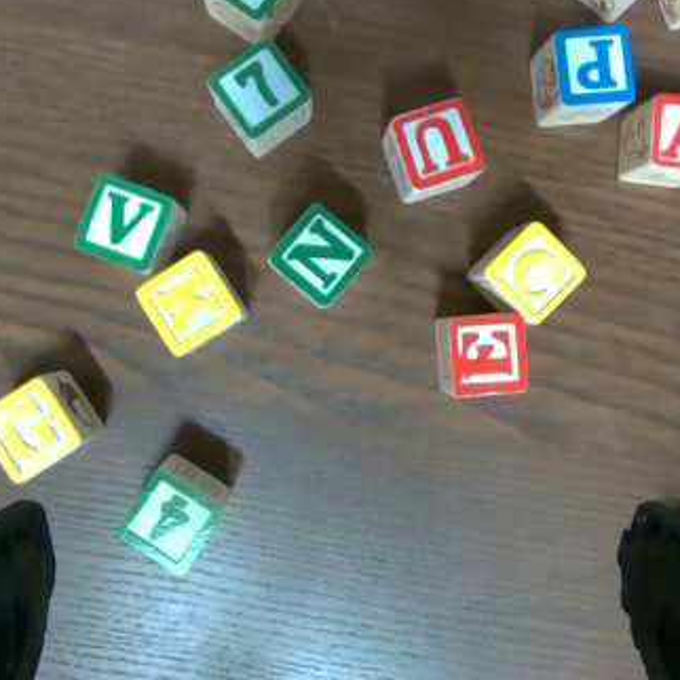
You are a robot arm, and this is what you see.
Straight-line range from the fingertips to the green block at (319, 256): 7 inches.
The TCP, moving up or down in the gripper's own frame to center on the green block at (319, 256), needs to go 1 inch down.
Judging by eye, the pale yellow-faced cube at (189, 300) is 10 inches from the camera.
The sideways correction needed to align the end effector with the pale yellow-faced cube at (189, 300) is 2 inches left.
